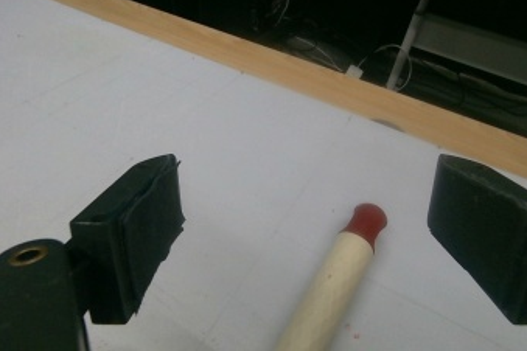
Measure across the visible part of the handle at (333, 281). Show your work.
True size ≈ 2.4 cm
Edge pixels: (318, 273), (355, 294)
Size in pixels = √((355 - 318)² + (294 - 273)²) = 43 px
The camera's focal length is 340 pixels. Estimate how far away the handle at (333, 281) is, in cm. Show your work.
Depth = focal length × true size / size in pixels = 340 × 2.4 / 43 = 19.0 cm
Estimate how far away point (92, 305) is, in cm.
6.8
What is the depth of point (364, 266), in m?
0.19
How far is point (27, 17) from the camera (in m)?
0.39
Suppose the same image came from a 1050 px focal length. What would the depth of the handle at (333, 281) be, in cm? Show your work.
Depth = focal length × true size / size in pixels = 1050 × 2.4 / 43 = 58.6 cm
